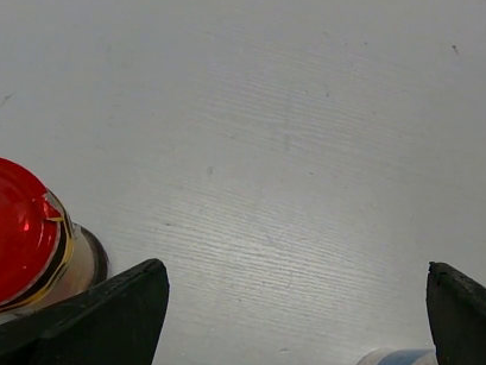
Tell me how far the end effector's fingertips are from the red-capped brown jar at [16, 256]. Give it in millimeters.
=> 122 millimeters
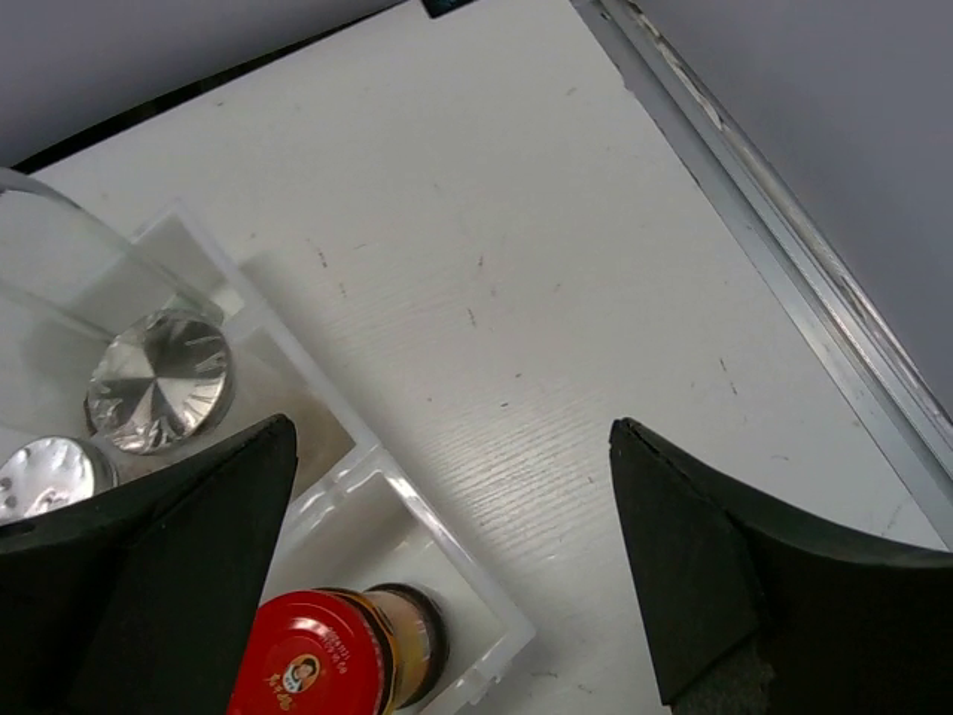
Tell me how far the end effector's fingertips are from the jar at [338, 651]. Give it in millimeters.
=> 127 millimeters
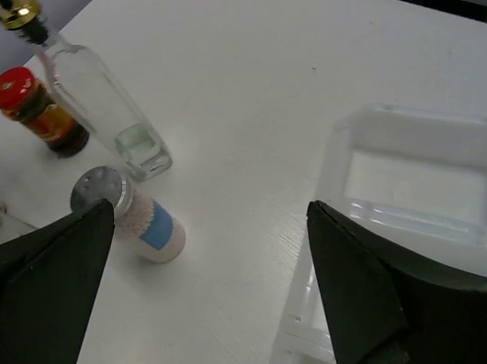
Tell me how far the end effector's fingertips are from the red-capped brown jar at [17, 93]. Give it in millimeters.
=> 403 millimeters
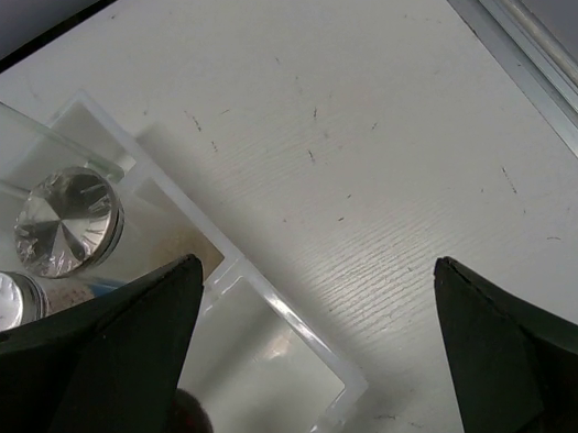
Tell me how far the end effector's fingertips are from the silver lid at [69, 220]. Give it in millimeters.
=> 181 millimeters
